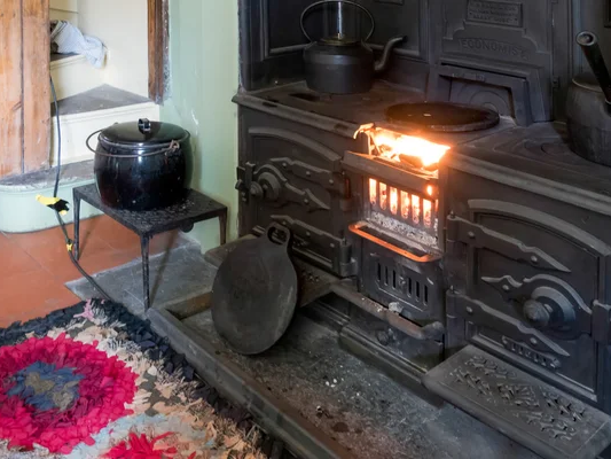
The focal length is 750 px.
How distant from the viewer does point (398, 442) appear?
5.83 feet

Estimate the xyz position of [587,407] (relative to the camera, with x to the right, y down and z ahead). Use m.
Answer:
(0.59, 0.37, 1.58)

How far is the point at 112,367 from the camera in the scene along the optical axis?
209 cm

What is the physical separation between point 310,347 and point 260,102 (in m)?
0.75

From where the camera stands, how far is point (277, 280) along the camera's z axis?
208cm

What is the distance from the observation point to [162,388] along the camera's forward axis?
6.63 ft

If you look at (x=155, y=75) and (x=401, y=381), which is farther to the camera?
(x=155, y=75)

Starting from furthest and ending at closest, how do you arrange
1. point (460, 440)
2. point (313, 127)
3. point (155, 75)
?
point (155, 75)
point (313, 127)
point (460, 440)

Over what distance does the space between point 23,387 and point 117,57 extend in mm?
1921

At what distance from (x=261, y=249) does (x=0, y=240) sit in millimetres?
1313

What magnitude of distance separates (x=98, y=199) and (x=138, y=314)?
442 mm

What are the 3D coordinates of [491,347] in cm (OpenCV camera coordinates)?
(43, 27, 176)

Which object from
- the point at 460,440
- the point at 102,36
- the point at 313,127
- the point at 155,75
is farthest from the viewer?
the point at 102,36

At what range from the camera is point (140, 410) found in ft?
6.33

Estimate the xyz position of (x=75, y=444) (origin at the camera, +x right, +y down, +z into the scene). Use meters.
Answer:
(-0.55, 0.51, 1.80)

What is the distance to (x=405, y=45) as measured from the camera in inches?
90.5

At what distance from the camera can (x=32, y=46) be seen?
284 centimetres

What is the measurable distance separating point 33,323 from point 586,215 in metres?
1.64

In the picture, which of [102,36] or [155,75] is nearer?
[155,75]

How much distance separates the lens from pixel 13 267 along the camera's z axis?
8.88ft

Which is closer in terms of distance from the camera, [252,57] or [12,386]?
[12,386]

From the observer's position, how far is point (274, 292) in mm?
2084

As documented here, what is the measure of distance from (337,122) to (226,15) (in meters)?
0.65
